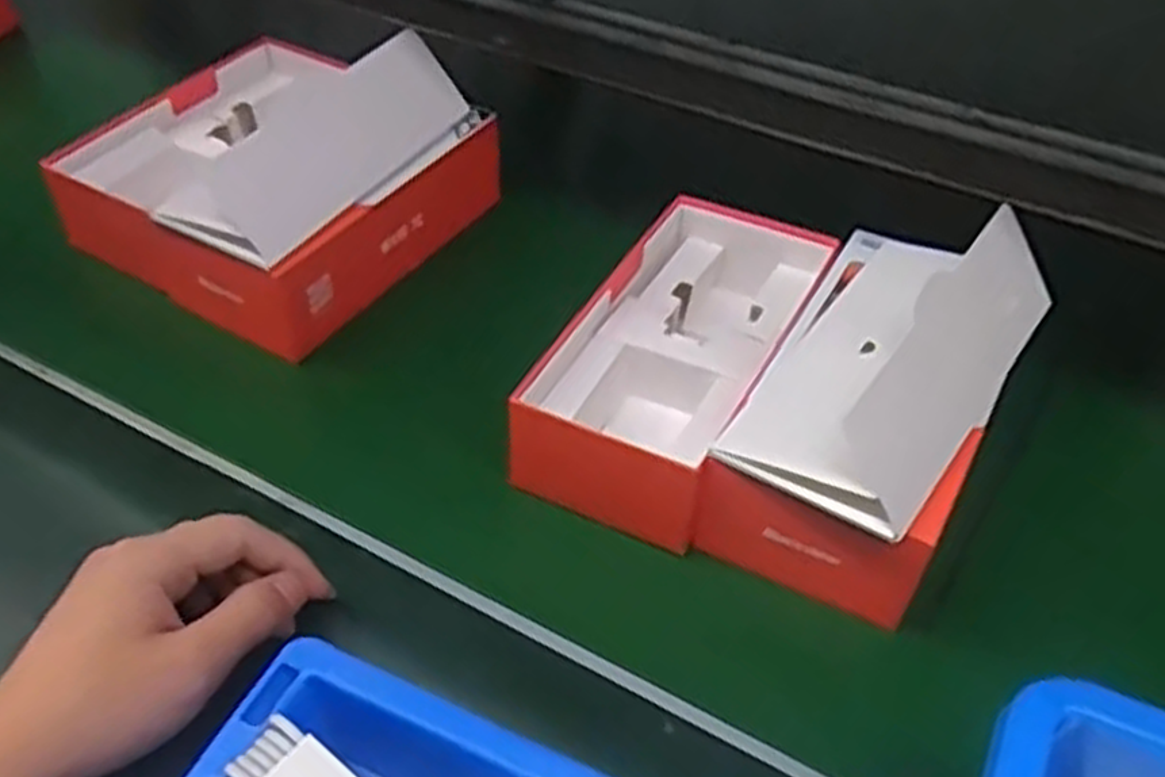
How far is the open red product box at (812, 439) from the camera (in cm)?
46.9
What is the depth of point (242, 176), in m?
0.531
